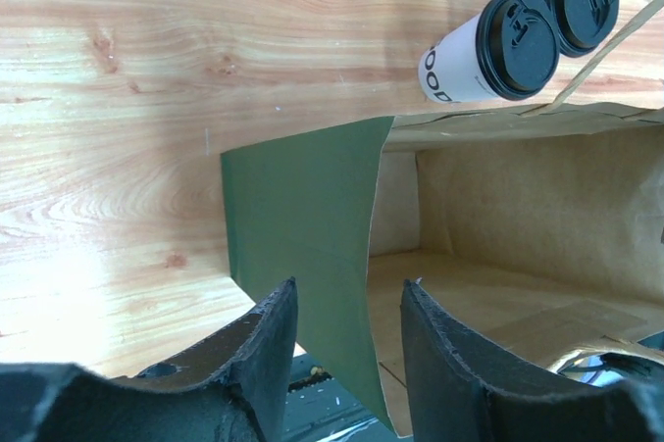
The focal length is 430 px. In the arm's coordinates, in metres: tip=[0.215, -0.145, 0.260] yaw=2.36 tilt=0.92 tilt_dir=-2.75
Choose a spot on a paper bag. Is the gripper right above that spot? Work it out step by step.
Paper bag: pixel (499, 205)
Where the gripper would land: (345, 287)
Error right in the picture ≈ 0.205 m
Error up in the picture ≈ 0.033 m
Picture right, in the arm's axes = (cos(yaw), sin(yaw)) = (cos(2.36), sin(2.36)) = (-0.710, 0.704)
Picture up, in the arm's axes = (-sin(yaw), cos(yaw)) = (-0.704, -0.710)
Move = error right × picture right + error up × picture up = 0.205 × (-0.710, 0.704) + 0.033 × (-0.704, -0.710) = (-0.169, 0.121) m
Target = tip + move = (0.215, -0.145) + (-0.169, 0.121) = (0.046, -0.024) m
Length of the move = √((-0.169)² + 0.121²) = 0.208 m
Lined up (within 0.02 m)? 0.208 ≥ 0.02, so no
